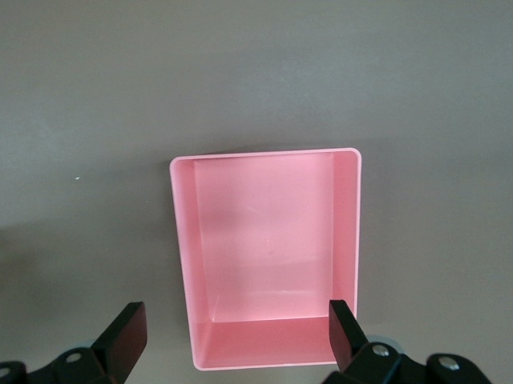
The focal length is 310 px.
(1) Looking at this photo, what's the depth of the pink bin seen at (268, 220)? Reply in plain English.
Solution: From the viewpoint of this photo, the pink bin seen at (268, 220) is 0.510 meters away.
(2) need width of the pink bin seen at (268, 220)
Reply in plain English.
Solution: The breadth of the pink bin seen at (268, 220) is about 0.242 meters.
